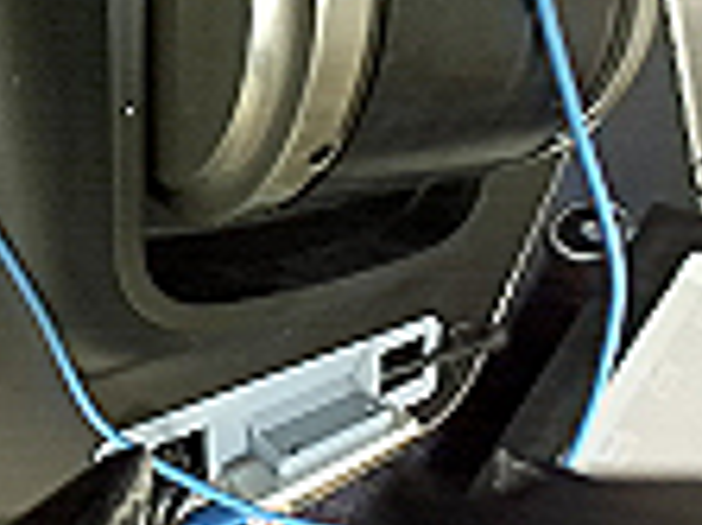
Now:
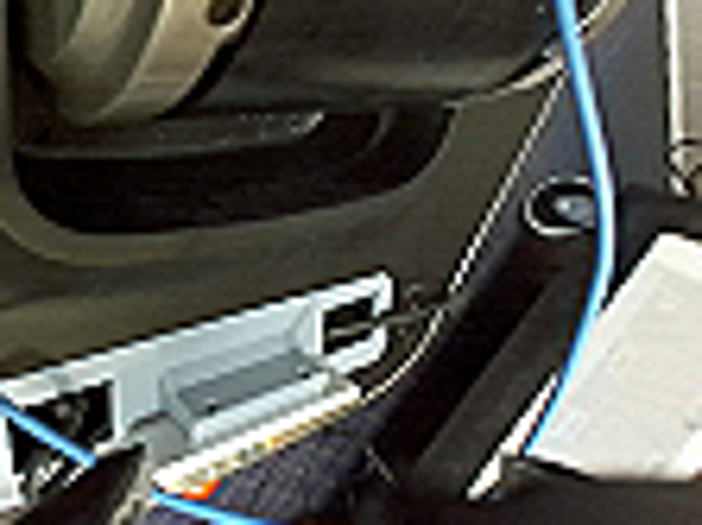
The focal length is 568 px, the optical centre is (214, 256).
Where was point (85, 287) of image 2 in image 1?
[186, 347]
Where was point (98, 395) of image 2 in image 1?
[192, 441]
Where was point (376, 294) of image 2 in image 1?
[423, 335]
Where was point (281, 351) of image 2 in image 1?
[342, 394]
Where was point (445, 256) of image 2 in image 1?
[484, 296]
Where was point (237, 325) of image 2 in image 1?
[308, 372]
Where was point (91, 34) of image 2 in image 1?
[222, 165]
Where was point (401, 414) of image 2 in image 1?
[445, 447]
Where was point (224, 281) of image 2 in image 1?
[296, 333]
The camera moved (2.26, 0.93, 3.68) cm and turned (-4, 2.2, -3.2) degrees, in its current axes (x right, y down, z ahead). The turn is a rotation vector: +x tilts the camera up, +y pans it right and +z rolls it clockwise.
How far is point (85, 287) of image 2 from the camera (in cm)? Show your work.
Same point in image 1: (186, 347)
Lens distortion: small
Without the rotation = (186, 347) rotated by (4, -2.2, 3.2) degrees = (161, 305)
Disparity in x = 161 - 85 = 76 px
Pixels from centre = 161 - 214 = -53 px
Depth = (focal length * move right - pixels from centre * move ahead) / disparity = (568 * 2.26 - (-53) * 3.68) / 76 = (1283.68 - (-195.04)) / 76 = 1478.72 / 76 = 19.5 cm
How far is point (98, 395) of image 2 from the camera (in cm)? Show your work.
Same point in image 1: (192, 441)
Lens distortion: small
Without the rotation = (192, 441) rotated by (4, -2.2, 3.2) degrees = (162, 396)
Disparity in x = 162 - 98 = 64 px
Pixels from centre = 162 - 214 = -52 px
Depth = (focal length * move right - pixels from centre * move ahead) / disparity = (568 * 2.26 - (-52) * 3.68) / 64 = (1283.68 - (-191.36)) / 64 = 1475.04 / 64 = 23.0 cm
